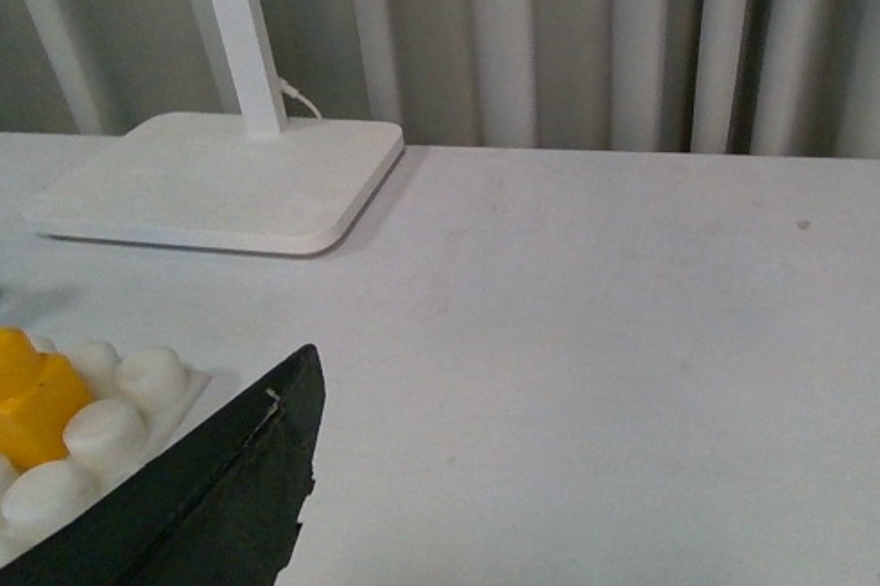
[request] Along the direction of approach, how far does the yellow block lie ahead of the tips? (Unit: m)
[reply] I'd say 0.112 metres.
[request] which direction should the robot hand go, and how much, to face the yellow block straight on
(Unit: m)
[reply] Shift 0.203 metres left and 0.120 metres down.
